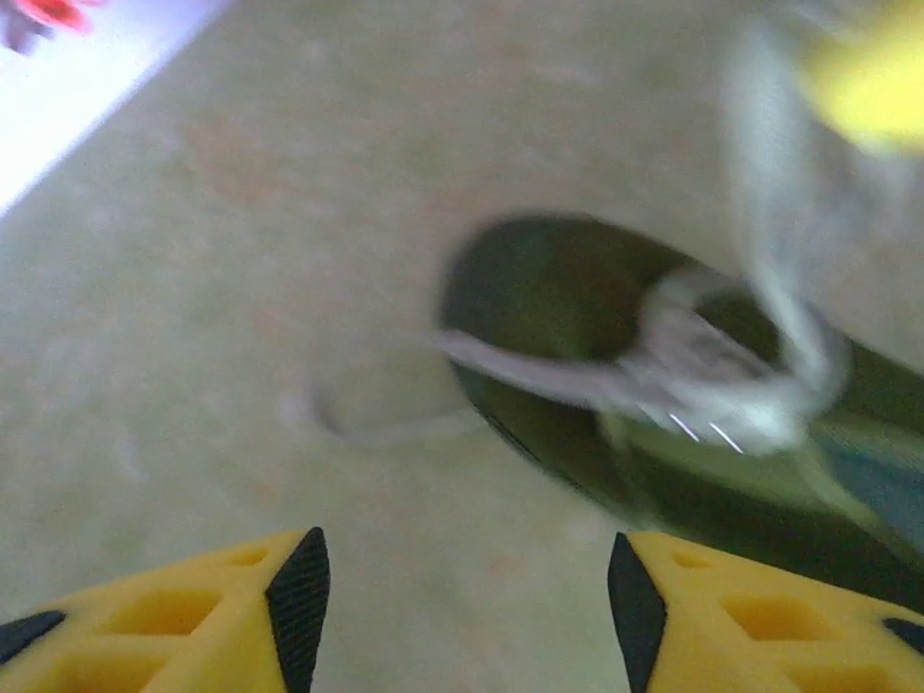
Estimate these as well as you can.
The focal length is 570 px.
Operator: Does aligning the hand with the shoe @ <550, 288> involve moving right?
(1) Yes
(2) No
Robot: (1)
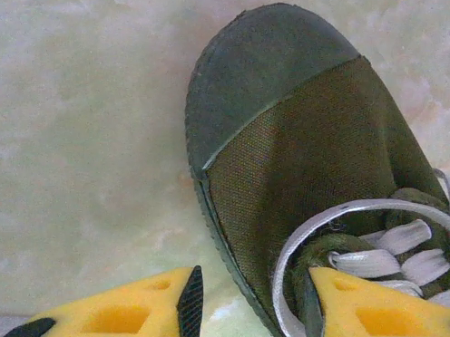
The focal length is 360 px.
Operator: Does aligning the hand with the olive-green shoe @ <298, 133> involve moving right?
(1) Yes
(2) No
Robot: (1)
